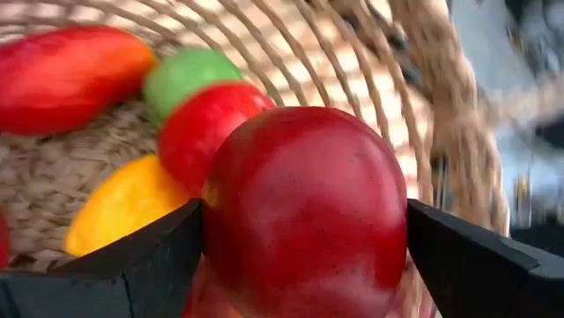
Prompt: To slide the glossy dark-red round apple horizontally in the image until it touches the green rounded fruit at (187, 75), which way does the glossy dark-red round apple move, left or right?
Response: left

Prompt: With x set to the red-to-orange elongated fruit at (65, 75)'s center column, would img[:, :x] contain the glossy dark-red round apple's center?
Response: no

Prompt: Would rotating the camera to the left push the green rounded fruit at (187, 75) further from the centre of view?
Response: no

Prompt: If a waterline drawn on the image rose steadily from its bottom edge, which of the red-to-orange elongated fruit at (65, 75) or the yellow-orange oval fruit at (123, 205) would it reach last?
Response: the red-to-orange elongated fruit

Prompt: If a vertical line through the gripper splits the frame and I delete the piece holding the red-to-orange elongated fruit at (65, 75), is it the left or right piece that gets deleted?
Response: left

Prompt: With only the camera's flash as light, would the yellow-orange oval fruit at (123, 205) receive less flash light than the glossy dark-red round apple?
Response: yes

